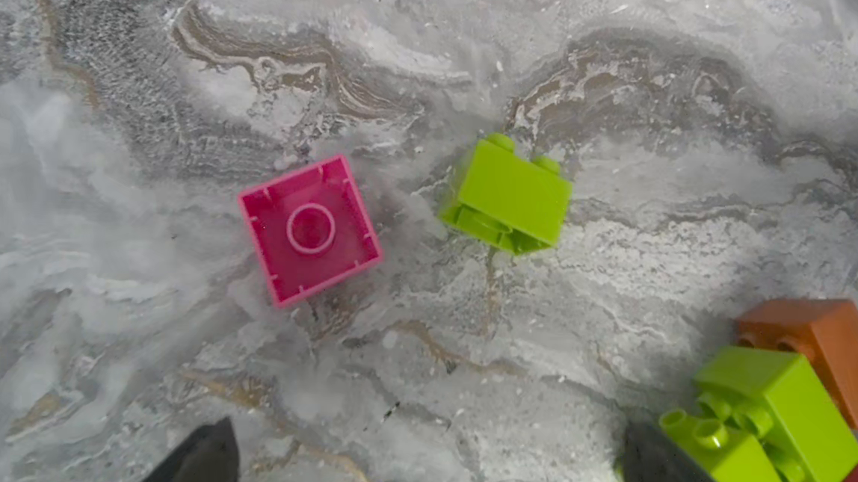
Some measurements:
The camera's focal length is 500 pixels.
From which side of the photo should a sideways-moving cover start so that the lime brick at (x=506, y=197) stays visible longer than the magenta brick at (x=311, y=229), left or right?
left
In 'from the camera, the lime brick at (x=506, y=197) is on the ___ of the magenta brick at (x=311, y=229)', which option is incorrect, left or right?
left
